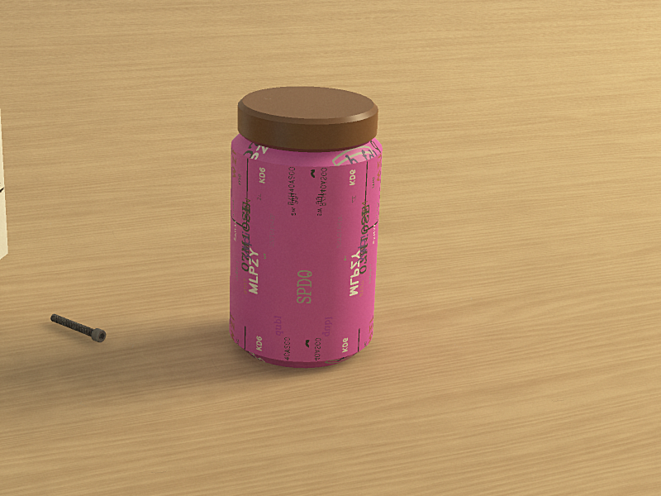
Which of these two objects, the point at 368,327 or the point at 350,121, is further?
the point at 368,327

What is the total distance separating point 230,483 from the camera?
1.638ft

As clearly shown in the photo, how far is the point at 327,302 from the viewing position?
0.581 metres

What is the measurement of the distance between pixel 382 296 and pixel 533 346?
9.1cm

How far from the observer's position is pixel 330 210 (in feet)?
1.855

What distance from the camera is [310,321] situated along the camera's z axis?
582 mm

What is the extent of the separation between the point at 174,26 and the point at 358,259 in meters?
0.821

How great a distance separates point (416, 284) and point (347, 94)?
141 millimetres

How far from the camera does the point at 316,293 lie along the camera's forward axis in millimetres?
578

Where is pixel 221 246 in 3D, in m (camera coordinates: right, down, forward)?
(-0.062, -0.001, 0.742)

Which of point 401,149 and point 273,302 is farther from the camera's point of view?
point 401,149

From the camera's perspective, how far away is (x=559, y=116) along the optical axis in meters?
1.052

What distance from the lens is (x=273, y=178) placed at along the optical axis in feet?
1.841

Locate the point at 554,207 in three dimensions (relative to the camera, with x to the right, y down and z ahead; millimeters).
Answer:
(144, -26, 831)

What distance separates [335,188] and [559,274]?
0.205 m

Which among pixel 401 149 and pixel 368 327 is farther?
pixel 401 149

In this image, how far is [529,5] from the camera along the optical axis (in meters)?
1.547

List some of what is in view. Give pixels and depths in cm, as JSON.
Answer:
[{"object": "bolt", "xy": [81, 328], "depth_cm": 61.9}]
